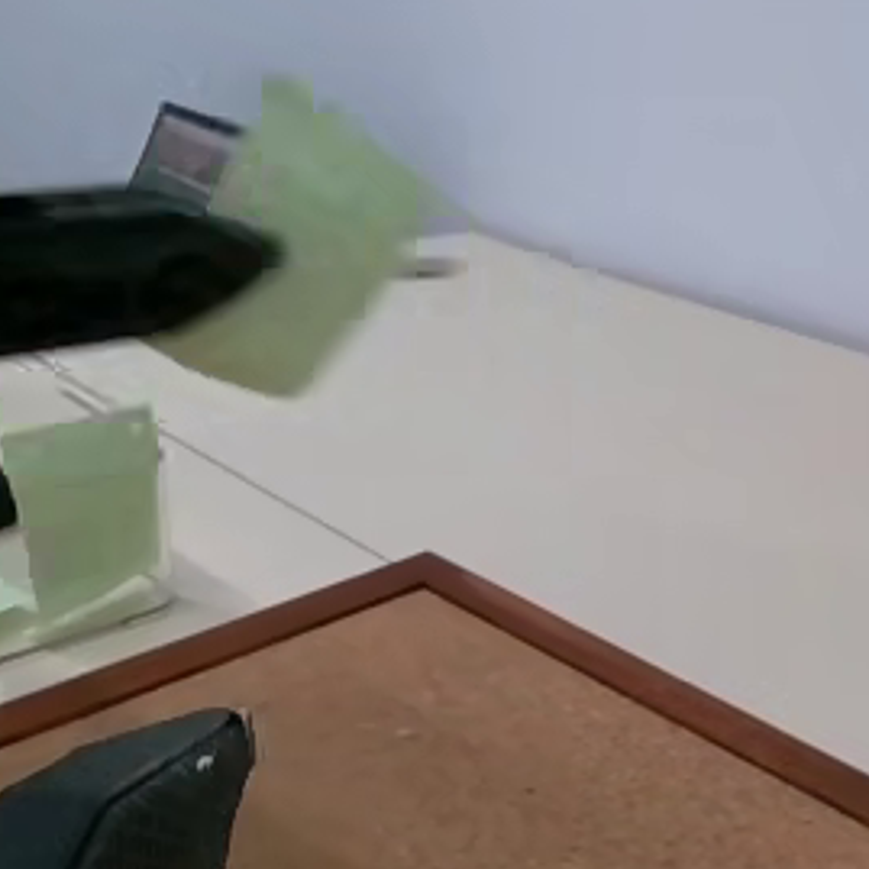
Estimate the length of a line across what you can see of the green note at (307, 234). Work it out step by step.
Actual size ~ 6.8 cm
Edge pixels: (240, 382), (356, 130)
Apparent size = sqrt((356 - 240)**2 + (382 - 130)**2) = 277 px
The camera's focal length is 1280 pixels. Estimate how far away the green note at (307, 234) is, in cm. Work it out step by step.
Depth = focal length * actual size / apparent size = 1280 * 6.8 / 277 = 31.4 cm
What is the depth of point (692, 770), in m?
0.347
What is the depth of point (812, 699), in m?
0.407
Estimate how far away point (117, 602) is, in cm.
42.7
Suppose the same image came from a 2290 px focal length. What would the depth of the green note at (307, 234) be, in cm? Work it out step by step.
Depth = focal length * actual size / apparent size = 2290 * 6.8 / 277 = 56.2 cm
